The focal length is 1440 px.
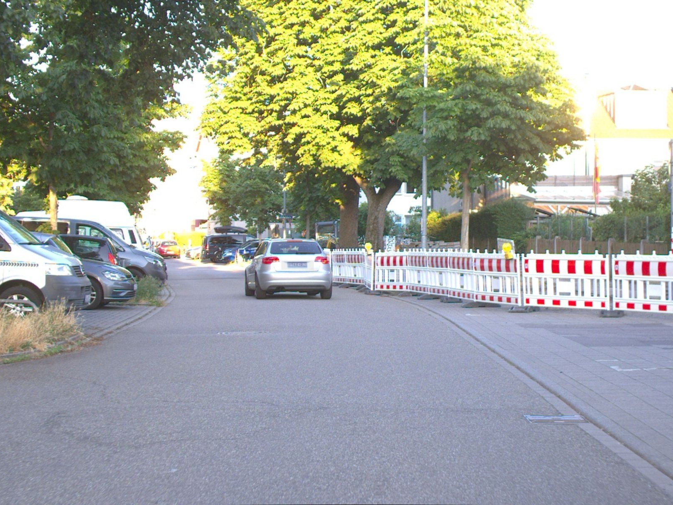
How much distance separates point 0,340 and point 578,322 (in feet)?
36.7

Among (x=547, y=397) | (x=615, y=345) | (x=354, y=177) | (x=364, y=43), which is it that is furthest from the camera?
(x=354, y=177)

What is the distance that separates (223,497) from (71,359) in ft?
33.6

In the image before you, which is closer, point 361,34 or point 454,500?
point 454,500

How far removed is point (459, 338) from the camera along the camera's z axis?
21.2 metres

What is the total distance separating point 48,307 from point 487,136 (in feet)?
56.5

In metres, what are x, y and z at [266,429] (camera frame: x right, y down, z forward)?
(-0.54, 1.34, 11.04)

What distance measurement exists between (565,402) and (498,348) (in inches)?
245

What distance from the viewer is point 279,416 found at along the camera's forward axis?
11802 millimetres

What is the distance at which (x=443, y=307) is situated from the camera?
98.2ft

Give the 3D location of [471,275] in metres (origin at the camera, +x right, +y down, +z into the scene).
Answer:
(2.90, 0.49, 30.88)

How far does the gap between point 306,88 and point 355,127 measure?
263 cm

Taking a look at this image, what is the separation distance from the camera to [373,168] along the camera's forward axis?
52253 mm

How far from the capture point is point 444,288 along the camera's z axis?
110ft

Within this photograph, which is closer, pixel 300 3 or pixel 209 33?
pixel 209 33

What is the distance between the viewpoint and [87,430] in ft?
36.0

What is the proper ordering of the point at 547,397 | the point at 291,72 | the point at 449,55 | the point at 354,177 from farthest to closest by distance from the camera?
the point at 354,177 → the point at 291,72 → the point at 449,55 → the point at 547,397

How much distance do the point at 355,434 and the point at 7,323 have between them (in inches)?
351

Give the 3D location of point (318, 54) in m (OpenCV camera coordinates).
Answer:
(-0.65, -7.18, 52.58)

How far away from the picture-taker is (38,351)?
710 inches

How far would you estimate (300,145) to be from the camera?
58.1 m

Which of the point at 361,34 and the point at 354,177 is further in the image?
the point at 354,177

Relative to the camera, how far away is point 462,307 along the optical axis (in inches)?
1173
